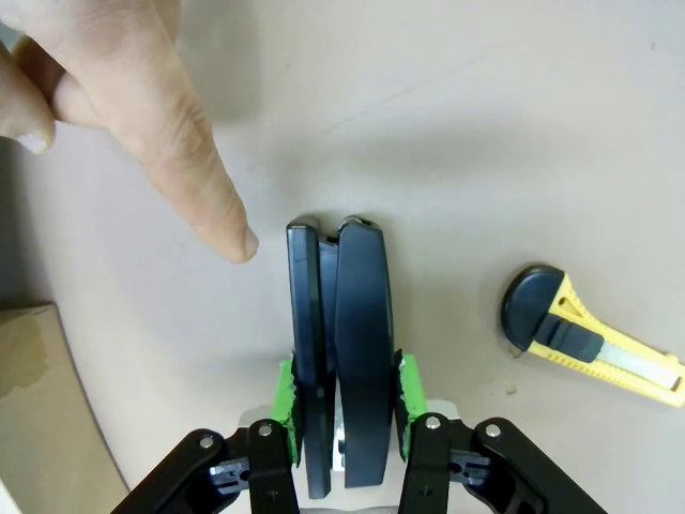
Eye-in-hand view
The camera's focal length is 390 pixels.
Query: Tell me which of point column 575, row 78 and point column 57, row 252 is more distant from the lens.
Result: point column 57, row 252
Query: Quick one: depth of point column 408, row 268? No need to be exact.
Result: ~6 inches
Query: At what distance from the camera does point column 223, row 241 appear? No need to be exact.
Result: ~5 inches
